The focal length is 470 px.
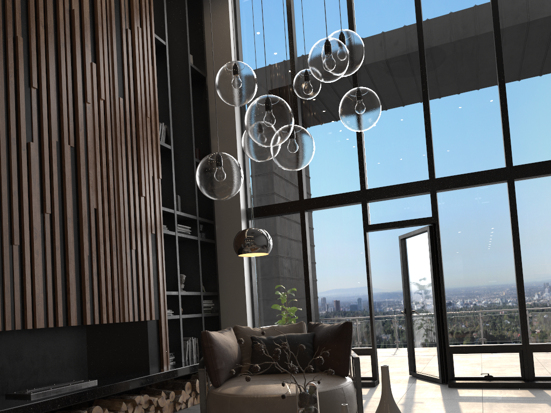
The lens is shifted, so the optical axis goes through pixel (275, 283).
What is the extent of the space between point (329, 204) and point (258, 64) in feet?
7.98

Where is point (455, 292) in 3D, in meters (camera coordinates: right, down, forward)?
(2.19, 0.11, 5.74)

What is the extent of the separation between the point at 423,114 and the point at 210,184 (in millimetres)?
4579

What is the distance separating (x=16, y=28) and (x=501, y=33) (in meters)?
5.20

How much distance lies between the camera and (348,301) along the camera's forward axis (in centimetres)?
627

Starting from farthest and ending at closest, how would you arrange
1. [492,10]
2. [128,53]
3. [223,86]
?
[492,10] → [128,53] → [223,86]

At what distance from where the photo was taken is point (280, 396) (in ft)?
12.1

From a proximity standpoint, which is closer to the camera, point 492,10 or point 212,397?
point 212,397

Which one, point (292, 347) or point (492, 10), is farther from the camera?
point (492, 10)

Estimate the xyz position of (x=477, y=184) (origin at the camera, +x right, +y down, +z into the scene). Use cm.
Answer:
(239, -117, 558)

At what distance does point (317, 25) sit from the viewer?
6545 mm

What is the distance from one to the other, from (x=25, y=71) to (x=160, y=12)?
9.42 feet

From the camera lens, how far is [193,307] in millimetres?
6345

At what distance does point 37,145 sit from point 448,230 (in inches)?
179

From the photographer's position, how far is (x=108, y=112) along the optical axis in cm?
470

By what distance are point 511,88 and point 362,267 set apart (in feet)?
8.98

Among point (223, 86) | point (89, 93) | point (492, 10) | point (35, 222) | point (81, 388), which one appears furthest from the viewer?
point (492, 10)

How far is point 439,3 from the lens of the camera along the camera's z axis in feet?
19.4

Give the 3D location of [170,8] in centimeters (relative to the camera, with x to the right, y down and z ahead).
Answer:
(-148, -386, 663)

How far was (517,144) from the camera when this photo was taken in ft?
18.1

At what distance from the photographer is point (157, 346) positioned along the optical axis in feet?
17.0

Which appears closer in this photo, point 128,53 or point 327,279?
point 128,53

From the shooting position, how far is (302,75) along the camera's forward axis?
8.95ft
